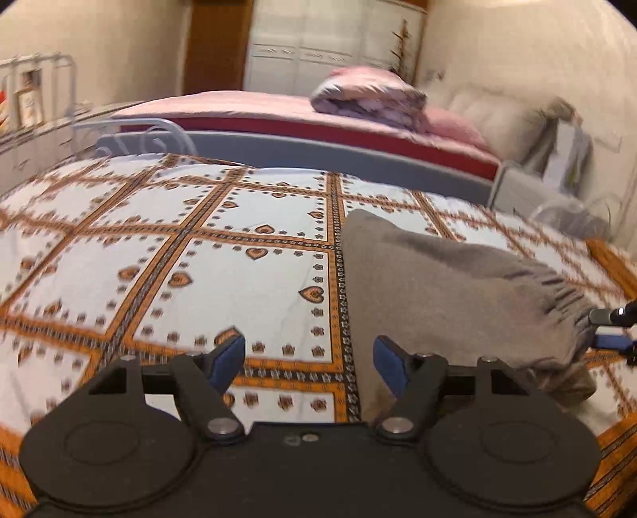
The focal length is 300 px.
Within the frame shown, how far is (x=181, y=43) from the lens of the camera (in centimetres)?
302.3

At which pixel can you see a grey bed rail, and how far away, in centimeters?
(339, 155), 112.1 centimeters

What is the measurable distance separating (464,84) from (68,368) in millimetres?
2482

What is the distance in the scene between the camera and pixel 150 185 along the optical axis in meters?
0.489

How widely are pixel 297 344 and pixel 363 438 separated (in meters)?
0.193

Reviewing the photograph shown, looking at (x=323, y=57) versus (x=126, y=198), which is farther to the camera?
(x=323, y=57)

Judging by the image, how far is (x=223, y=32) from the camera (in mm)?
2943

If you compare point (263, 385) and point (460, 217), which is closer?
point (263, 385)

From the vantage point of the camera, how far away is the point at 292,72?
10.268 ft

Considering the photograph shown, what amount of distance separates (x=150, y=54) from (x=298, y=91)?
78.45 inches

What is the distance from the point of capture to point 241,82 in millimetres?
3206

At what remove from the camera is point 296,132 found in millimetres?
1120

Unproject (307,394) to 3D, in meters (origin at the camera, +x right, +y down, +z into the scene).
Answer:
(-0.003, 0.092, 0.208)

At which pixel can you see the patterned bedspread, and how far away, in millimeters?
(238, 247), 354 millimeters

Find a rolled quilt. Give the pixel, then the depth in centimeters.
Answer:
(370,99), 118.2 centimeters

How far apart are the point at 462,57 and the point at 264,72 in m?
2.365

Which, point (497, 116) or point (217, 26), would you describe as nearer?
point (497, 116)

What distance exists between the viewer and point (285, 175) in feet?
1.973

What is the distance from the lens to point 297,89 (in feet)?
10.656

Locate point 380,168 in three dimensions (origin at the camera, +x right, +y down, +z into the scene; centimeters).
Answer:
(28.0, -41.6, 114.5)
